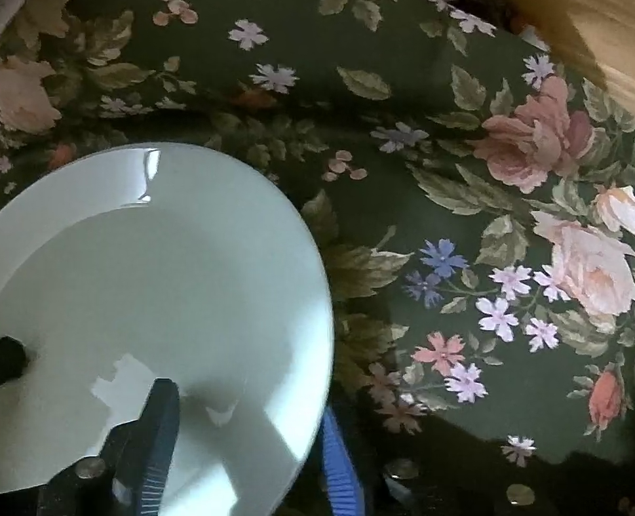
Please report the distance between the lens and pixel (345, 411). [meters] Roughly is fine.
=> That's 0.10 m.
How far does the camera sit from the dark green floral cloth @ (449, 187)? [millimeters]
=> Depth: 153 mm.
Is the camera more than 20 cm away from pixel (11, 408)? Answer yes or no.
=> no
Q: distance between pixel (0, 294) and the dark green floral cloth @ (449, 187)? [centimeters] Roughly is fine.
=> approx 20 cm
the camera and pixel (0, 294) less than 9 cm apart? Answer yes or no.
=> no
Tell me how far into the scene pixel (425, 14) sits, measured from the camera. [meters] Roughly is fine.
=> It's about 0.12 m away.
